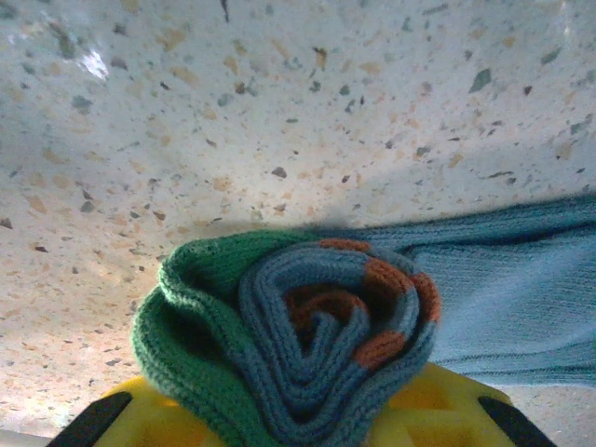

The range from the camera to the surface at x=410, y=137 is 0.070 m.
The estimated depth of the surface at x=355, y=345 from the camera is 0.071 m.
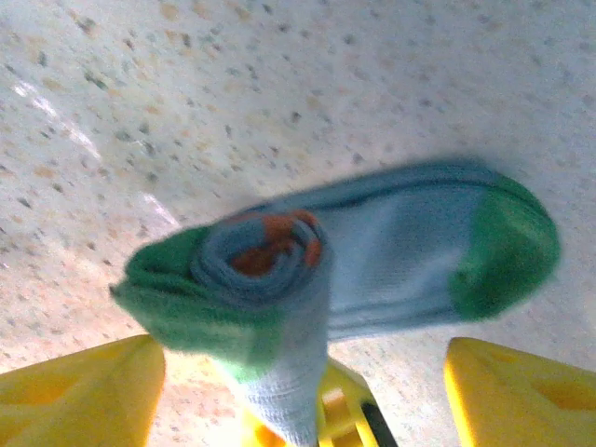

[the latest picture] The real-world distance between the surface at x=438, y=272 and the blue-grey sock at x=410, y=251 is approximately 0.022 m.
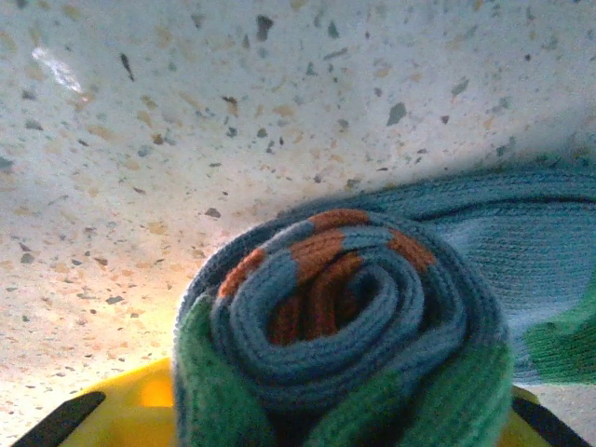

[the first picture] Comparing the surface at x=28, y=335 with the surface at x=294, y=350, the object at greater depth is the surface at x=28, y=335.
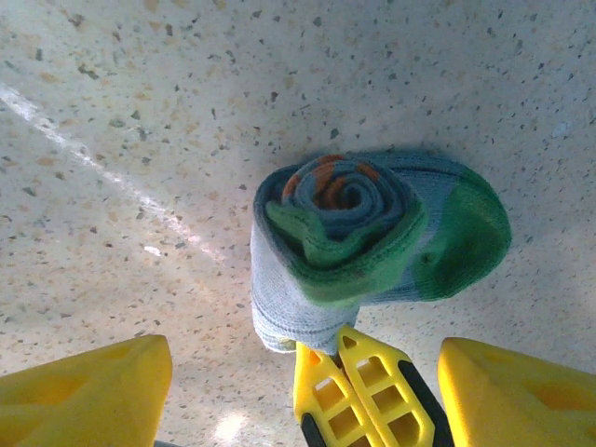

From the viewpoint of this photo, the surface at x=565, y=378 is 0.068 m away.
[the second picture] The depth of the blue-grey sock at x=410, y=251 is 0.148 m.
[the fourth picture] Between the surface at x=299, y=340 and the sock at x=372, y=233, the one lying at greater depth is the surface at x=299, y=340.
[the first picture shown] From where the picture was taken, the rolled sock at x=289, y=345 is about 0.069 m away.
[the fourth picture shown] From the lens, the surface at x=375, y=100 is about 0.134 m away.
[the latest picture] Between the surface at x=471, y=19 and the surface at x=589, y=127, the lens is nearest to the surface at x=471, y=19.
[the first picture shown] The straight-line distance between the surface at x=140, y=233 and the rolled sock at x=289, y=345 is 0.040 m.
